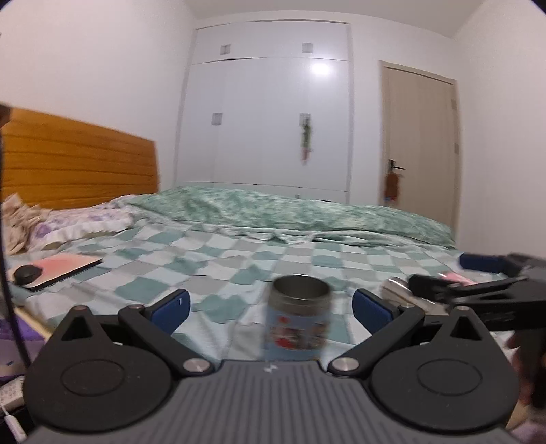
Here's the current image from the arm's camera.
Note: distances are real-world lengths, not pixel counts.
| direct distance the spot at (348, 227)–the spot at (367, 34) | 233 cm. |
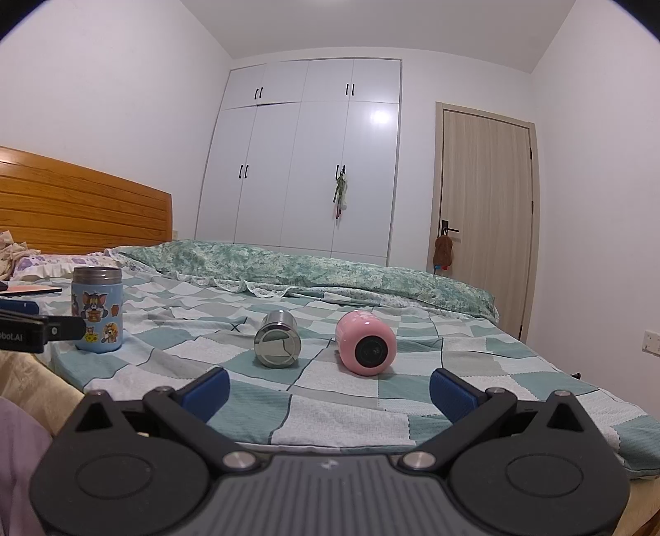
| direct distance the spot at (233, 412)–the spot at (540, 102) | 309 cm. |
